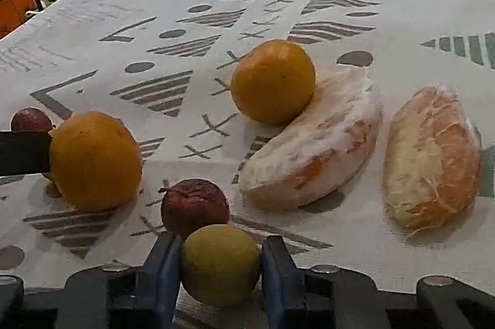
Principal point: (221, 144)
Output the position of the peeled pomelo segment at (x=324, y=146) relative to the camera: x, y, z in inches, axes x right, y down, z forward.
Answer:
(1.4, 0.4, 7.5)
